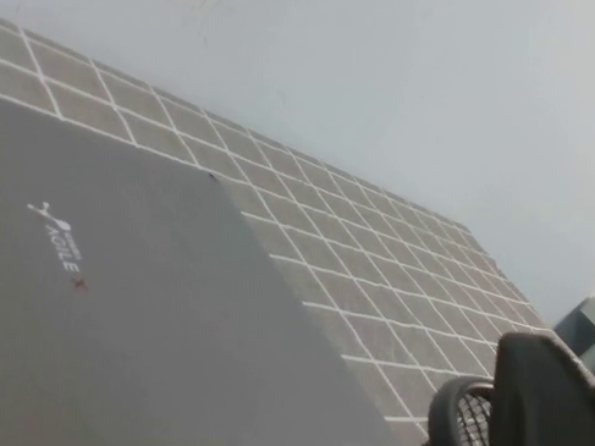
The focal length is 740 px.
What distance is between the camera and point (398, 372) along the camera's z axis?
0.404 meters

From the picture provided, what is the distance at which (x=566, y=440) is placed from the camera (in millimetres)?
70

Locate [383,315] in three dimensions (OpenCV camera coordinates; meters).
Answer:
(0.052, 0.057, 0.452)

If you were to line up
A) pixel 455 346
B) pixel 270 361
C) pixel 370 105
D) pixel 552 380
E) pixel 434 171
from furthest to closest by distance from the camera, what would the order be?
pixel 434 171
pixel 370 105
pixel 455 346
pixel 270 361
pixel 552 380

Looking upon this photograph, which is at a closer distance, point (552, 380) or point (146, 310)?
point (552, 380)

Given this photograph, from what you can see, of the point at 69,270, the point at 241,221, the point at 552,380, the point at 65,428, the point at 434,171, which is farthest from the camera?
the point at 434,171

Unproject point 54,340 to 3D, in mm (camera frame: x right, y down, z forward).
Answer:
(-81, 39, 249)

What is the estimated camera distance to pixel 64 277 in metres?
0.279

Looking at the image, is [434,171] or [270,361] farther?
[434,171]

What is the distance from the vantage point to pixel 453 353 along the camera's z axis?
18.90 inches

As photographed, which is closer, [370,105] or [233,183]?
[233,183]

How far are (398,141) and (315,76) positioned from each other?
12.5cm

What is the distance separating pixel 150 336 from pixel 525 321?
452 millimetres

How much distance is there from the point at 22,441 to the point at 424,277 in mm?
397

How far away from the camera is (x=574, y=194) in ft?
2.809

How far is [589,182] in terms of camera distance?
0.852 metres

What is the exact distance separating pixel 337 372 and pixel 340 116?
0.964 feet

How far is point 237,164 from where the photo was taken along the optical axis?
49.7 centimetres

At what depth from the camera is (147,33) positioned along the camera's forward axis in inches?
18.91

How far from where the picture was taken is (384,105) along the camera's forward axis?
61.9cm

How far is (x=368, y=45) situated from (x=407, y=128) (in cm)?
10.7

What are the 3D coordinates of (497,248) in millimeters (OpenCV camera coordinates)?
(233, 30, 858)

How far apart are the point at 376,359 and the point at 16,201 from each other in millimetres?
202
